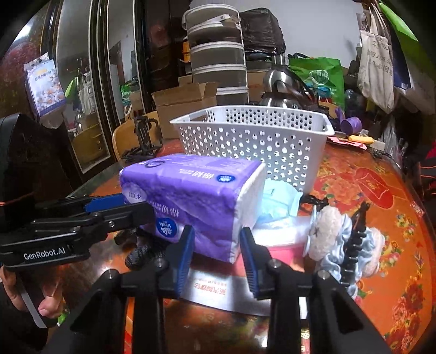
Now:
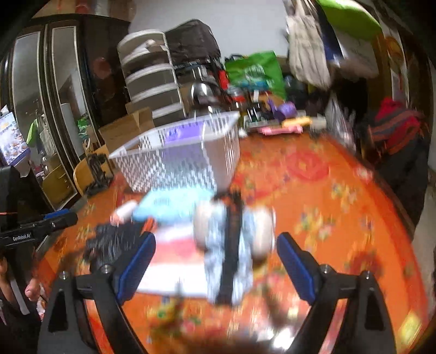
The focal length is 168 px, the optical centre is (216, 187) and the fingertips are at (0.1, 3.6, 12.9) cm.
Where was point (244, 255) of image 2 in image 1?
[356, 276]
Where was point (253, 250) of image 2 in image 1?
[363, 273]
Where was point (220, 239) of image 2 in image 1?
[342, 256]
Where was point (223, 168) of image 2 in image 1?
[316, 170]
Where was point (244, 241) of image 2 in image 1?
[358, 263]
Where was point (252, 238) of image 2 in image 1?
[368, 259]
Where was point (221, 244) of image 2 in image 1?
[341, 261]
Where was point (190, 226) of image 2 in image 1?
[287, 231]
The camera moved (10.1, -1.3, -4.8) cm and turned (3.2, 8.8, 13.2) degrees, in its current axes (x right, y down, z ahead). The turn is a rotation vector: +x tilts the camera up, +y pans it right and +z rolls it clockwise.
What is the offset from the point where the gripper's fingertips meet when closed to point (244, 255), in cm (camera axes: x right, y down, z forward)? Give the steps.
Same point in image 1: (356, 276)
Lens distortion: too large to triangulate
Depth ≈ 16.0 cm
Right of the camera ≈ 2.9 cm
Down from the camera ≈ 7.0 cm
Offset = (right, down, depth) - fingertips = (2.9, 7.0, 16.0) - (0.1, 3.6, 12.9) = (2.8, 3.4, 3.1) cm
Between the fingers? no
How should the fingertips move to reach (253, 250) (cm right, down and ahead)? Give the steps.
Same point in image 1: (363, 273)
Lens distortion: too large to triangulate
Depth ≈ 16.1 cm
Right of the camera ≈ 3.8 cm
Down from the camera ≈ 6.6 cm
Offset = (right, down, depth) - fingertips = (3.8, 6.6, 16.1) - (0.1, 3.6, 12.9) = (3.7, 3.0, 3.2) cm
Between the fingers? no
